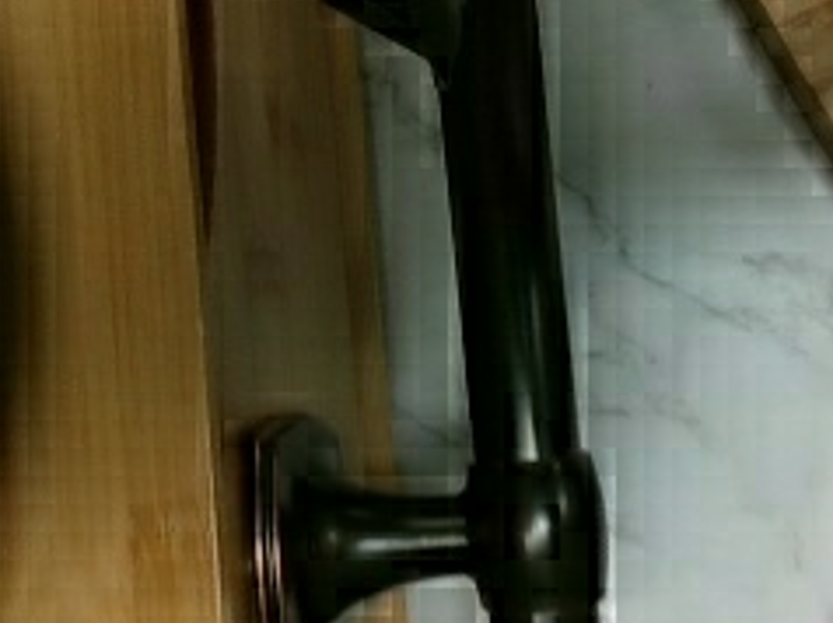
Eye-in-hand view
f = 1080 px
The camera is 300 millimeters above the counter.
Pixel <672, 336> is 0 millimeters above the counter.
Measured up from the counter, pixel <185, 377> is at 135 millimeters.
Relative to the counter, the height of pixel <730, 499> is 0 millimeters.
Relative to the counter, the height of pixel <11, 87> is 136 millimeters.
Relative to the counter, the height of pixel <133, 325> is 136 millimeters.
